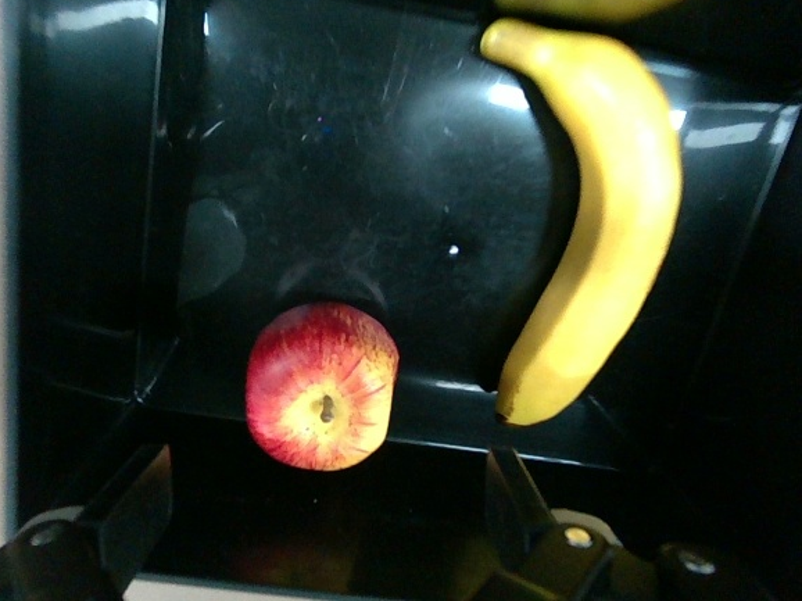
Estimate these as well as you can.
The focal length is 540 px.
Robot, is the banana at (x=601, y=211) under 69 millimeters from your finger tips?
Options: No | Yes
No
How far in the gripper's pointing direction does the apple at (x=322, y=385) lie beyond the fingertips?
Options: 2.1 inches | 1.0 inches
2.1 inches
